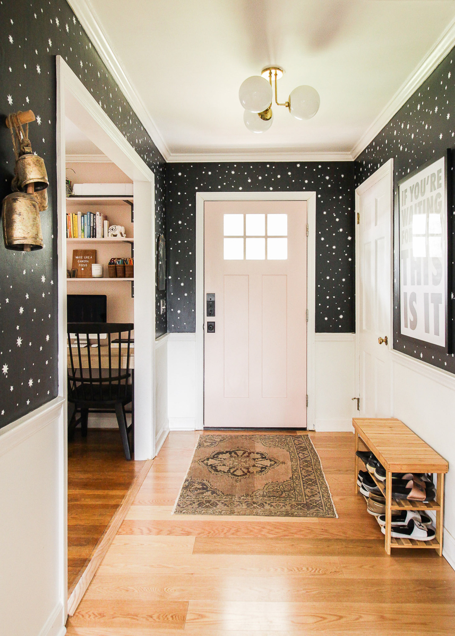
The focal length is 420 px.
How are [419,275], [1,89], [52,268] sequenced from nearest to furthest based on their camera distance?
[1,89], [52,268], [419,275]

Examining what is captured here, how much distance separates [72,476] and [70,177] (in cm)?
251

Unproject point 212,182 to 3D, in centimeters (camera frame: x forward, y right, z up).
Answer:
(375, -14, 121)

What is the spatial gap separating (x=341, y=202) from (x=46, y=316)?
2953mm

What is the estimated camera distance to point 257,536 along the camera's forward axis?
2.15 m

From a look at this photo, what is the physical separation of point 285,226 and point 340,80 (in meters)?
1.44

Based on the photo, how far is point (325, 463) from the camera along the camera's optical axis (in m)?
3.04

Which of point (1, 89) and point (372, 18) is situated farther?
point (372, 18)

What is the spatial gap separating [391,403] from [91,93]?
2.47 meters

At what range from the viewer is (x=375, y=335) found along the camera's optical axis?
3.21m

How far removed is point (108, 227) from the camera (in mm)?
3641

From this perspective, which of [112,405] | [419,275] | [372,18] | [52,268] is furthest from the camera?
[112,405]

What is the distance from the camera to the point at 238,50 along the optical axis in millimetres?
2078

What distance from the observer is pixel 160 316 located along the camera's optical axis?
352 cm

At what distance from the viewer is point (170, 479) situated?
9.16 ft

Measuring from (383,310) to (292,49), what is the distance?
1.76 m

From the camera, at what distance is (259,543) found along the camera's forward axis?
2084 millimetres

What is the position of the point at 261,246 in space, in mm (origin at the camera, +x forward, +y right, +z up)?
(3736, 300, 630)

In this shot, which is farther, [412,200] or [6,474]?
[412,200]

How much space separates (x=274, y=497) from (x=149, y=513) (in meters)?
0.74

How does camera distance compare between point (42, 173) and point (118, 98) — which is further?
point (118, 98)

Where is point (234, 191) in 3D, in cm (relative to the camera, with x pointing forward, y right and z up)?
(373, 6, 112)

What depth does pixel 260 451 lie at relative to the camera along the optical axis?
3250 millimetres
